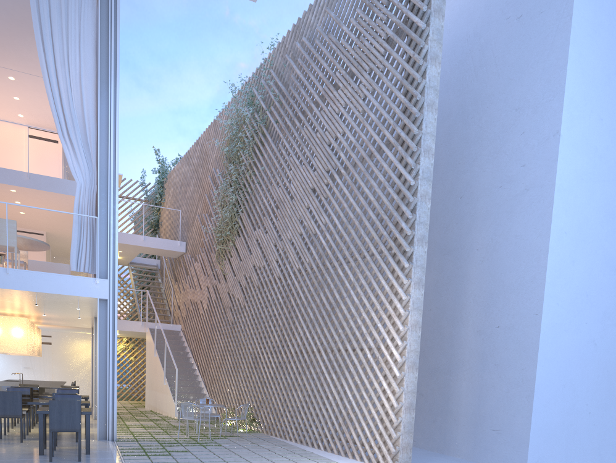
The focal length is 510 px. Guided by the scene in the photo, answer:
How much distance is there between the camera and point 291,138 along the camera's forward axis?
578cm

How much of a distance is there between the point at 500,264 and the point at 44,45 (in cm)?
408

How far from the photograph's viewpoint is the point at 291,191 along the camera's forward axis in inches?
220

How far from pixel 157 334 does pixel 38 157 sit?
2730mm

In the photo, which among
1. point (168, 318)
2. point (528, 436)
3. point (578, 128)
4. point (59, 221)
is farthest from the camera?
point (168, 318)

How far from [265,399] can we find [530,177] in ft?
10.6

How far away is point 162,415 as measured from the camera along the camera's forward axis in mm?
6863

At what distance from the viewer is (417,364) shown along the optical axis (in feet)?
12.3

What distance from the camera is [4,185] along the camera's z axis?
242 inches

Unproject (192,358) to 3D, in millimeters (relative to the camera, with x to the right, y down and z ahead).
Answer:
(-1786, 1830, 7712)

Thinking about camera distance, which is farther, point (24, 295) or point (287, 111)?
point (287, 111)

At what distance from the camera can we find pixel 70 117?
4.87m

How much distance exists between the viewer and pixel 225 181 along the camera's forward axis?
291 inches

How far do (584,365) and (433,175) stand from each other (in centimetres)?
238

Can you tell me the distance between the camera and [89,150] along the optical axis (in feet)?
16.0

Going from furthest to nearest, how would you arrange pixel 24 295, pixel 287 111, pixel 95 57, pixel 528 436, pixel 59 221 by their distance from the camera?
pixel 59 221 > pixel 287 111 > pixel 95 57 > pixel 24 295 > pixel 528 436

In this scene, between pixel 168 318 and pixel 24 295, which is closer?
pixel 24 295

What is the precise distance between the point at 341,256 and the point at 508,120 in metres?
1.67

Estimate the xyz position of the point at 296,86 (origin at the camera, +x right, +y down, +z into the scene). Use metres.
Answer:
(-0.11, -1.33, 5.99)

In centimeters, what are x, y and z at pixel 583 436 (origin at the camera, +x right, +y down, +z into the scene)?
(223, 154, 380)

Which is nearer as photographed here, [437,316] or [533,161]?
[533,161]

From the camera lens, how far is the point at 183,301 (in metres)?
8.51

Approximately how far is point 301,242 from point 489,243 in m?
1.73
